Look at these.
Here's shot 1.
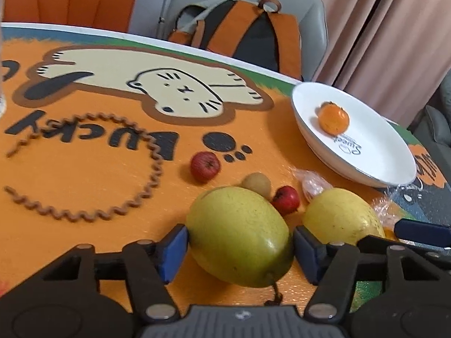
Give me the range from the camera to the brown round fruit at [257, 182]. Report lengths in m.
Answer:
0.237 m
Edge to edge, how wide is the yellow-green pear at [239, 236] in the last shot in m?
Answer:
0.058 m
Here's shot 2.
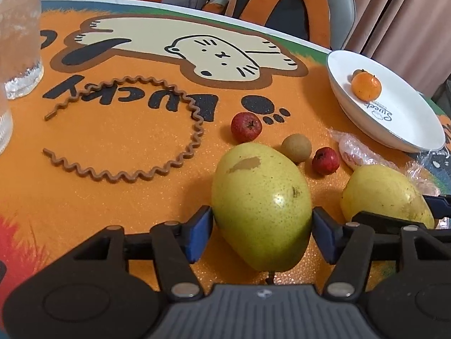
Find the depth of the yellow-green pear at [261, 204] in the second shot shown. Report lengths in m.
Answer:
0.126 m
